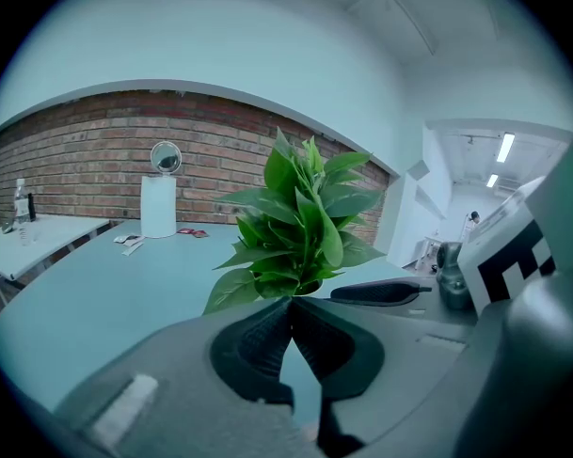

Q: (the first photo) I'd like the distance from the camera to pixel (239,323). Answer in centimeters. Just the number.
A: 6.5
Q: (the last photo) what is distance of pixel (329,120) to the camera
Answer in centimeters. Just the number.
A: 69.4
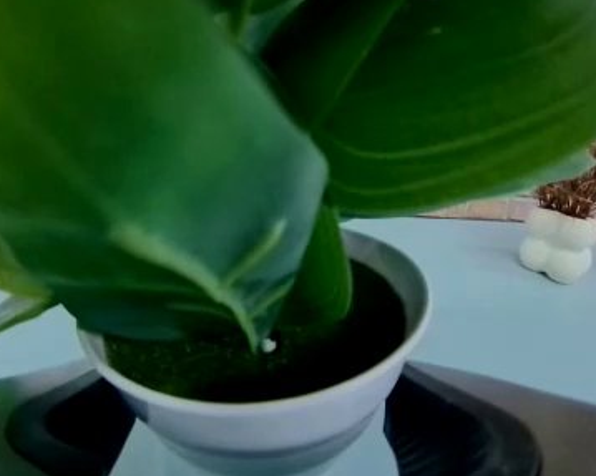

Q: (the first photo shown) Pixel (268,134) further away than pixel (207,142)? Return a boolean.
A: True
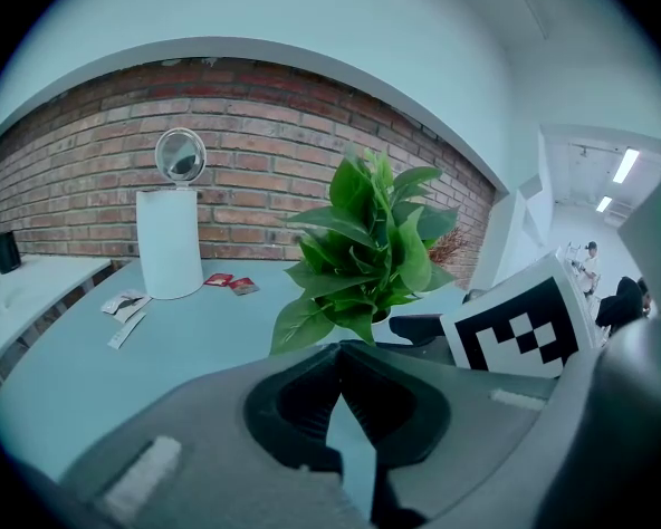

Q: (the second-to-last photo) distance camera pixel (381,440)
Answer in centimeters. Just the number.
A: 10.6
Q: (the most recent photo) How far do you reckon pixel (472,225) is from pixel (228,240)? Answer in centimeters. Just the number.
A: 141.9
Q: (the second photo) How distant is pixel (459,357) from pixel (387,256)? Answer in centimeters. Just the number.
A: 11.9
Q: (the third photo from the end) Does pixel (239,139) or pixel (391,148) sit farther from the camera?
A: pixel (391,148)
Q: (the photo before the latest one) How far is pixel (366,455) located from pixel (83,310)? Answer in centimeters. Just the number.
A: 13.6
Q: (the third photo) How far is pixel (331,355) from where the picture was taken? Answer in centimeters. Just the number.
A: 9.1
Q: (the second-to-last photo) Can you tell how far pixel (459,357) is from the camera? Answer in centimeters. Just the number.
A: 15.6
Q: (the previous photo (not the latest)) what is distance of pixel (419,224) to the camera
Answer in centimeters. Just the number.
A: 45.4
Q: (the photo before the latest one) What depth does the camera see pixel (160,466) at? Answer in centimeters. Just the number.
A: 9.2
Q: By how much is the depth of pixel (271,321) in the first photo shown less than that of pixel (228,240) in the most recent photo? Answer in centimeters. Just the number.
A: 41.4
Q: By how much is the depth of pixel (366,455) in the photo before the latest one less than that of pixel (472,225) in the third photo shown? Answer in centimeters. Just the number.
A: 85.8
